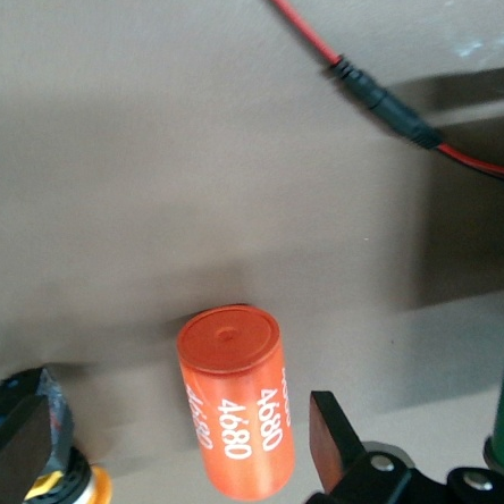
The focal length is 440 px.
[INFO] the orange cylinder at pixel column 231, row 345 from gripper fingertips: 0.034 m.
